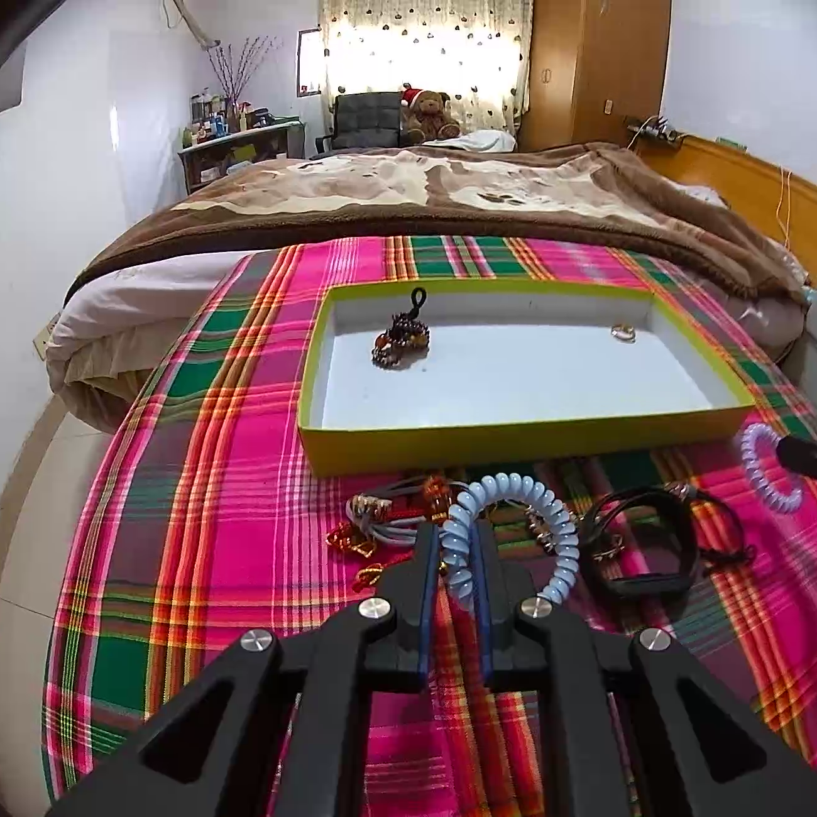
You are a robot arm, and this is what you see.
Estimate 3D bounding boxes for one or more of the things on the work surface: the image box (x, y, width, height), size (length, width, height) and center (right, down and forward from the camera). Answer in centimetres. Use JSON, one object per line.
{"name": "black wristband", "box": [579, 483, 174, 124], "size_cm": [10.5, 5.5, 2.2], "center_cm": [11.9, 6.0, 14.3]}

